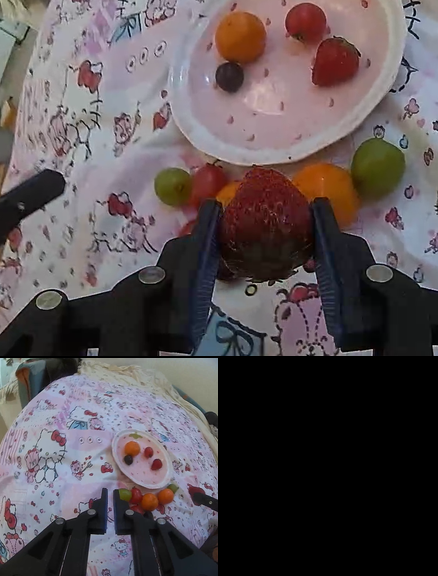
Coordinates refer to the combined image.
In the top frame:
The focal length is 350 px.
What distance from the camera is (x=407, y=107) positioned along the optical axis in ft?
0.606

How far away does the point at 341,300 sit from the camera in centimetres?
7.4

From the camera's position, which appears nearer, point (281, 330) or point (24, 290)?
point (281, 330)

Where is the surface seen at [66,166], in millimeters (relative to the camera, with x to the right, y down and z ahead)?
(-175, -8, 376)

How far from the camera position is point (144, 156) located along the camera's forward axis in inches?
11.88

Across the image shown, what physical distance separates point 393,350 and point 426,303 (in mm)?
17

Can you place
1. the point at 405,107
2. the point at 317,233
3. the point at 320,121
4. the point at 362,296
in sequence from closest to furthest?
the point at 362,296 → the point at 317,233 → the point at 405,107 → the point at 320,121

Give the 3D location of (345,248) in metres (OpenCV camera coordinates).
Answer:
(0.033, 0.020, 0.090)

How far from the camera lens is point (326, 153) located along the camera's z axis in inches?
8.51

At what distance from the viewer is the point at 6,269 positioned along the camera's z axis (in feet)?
1.129

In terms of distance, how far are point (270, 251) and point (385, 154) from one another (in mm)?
110

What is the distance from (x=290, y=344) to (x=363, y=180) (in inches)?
4.12

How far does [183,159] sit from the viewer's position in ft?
0.950

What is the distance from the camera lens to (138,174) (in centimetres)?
30.0

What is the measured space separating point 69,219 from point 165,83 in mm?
167

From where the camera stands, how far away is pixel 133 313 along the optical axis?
0.237 feet
